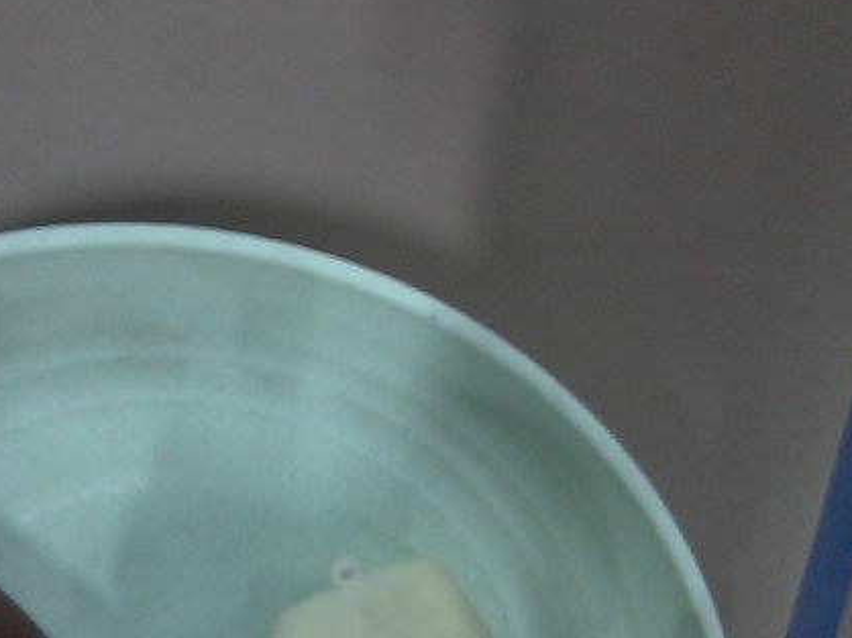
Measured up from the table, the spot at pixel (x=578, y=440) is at 2.4 centimetres.
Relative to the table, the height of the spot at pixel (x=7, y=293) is 1.9 centimetres.
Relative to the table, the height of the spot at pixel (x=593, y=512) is 1.9 centimetres.
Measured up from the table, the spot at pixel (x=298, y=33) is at 0.0 centimetres.
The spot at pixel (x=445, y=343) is 2.3 centimetres above the table.
